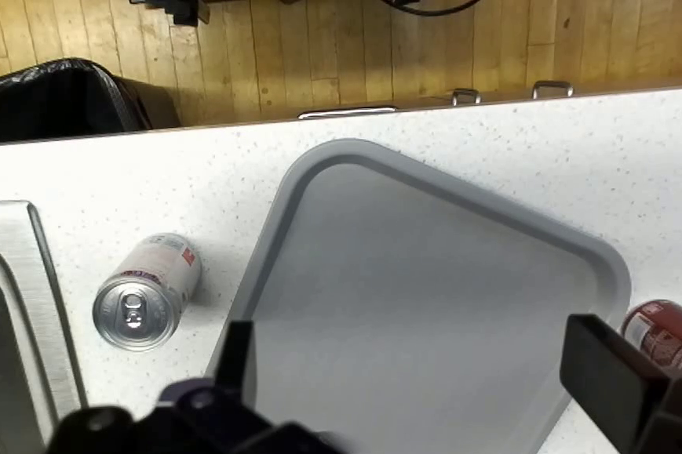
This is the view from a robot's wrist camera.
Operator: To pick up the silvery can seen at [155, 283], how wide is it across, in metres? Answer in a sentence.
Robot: The span of the silvery can seen at [155, 283] from edge to edge is 0.053 metres.
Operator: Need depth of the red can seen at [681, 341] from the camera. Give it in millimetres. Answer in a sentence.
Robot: The range from the camera to the red can seen at [681, 341] is 429 millimetres.
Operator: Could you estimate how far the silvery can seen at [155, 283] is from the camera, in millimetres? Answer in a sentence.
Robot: The camera sees the silvery can seen at [155, 283] at a depth of 372 millimetres.
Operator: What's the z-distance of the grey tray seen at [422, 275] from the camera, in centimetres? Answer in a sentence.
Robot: From where the picture was taken, the grey tray seen at [422, 275] is about 47.7 centimetres away.
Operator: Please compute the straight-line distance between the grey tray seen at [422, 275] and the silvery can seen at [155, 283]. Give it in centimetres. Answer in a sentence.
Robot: The direct distance between the grey tray seen at [422, 275] and the silvery can seen at [155, 283] works out to 22.2 centimetres.
